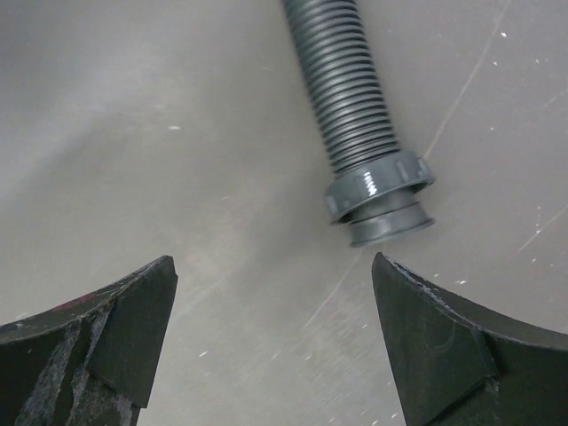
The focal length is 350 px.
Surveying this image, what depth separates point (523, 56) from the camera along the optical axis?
0.245 metres

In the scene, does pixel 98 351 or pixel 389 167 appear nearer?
pixel 98 351

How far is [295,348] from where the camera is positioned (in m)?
0.257

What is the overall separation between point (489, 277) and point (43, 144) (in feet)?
1.126

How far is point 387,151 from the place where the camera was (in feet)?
0.663

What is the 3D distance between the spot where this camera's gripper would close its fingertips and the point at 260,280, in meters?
0.111

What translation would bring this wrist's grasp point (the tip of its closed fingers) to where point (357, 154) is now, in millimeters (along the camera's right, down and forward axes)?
(47, -56, 56)

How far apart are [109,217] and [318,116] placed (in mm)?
168

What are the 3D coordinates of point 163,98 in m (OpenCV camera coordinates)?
(-0.088, -0.086, 0.252)

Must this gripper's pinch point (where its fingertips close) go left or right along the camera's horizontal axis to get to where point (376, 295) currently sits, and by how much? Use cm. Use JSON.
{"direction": "right", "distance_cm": 4.2}

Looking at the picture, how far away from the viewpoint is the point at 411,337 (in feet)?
0.348

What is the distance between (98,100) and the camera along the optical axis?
9.97 inches

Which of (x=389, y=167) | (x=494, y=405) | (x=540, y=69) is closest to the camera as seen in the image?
(x=494, y=405)

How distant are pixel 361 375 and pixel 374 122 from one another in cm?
18.2

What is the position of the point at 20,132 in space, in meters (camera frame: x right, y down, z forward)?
(-0.196, -0.062, 0.256)

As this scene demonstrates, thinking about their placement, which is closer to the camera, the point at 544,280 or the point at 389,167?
the point at 389,167

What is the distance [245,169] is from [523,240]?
0.684ft

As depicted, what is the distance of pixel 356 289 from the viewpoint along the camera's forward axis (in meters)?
0.254

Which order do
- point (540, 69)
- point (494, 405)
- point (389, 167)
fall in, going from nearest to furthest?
point (494, 405), point (389, 167), point (540, 69)

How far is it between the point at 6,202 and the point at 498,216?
0.364m

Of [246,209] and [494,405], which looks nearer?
[494,405]

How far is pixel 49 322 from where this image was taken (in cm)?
7.8

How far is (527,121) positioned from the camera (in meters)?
0.247

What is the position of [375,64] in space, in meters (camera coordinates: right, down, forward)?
(0.066, -0.108, 0.247)

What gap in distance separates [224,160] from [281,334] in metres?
0.135

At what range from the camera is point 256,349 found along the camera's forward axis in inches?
10.17

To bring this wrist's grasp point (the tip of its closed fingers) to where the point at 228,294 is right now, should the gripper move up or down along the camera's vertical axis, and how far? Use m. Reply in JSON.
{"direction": "down", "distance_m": 0.038}
